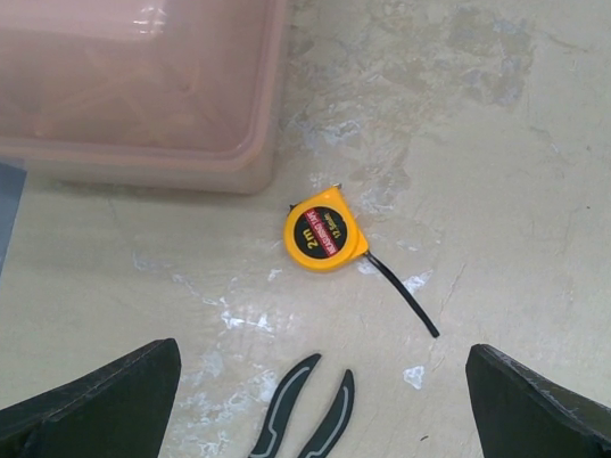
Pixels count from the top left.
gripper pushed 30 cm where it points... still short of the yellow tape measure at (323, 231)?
no
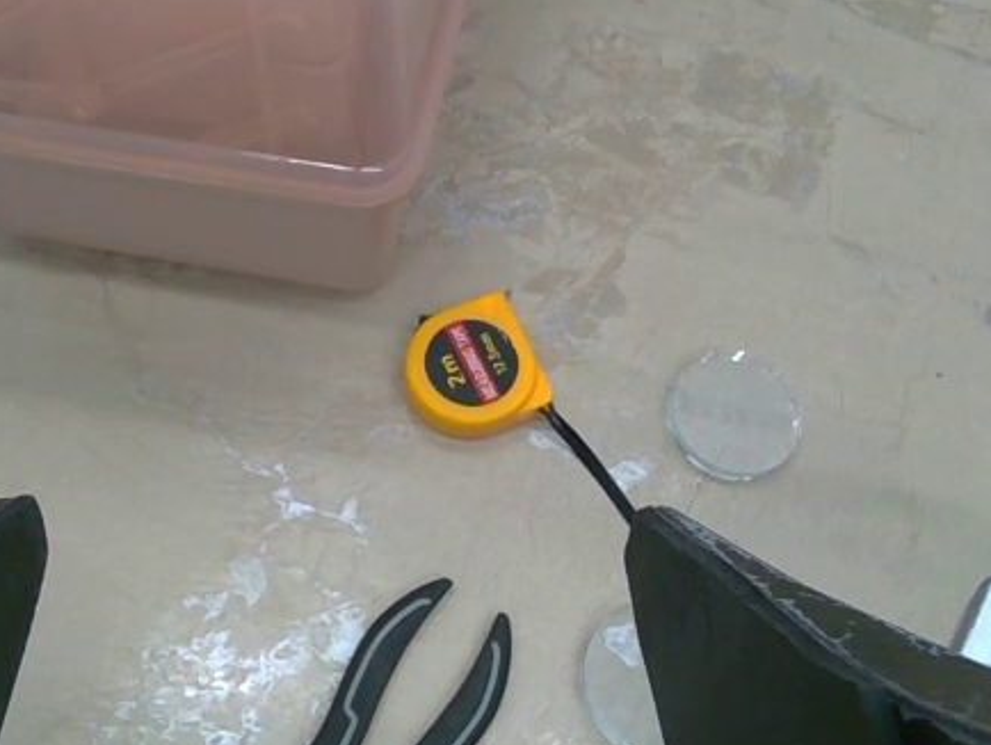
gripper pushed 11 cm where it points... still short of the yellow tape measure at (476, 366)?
yes
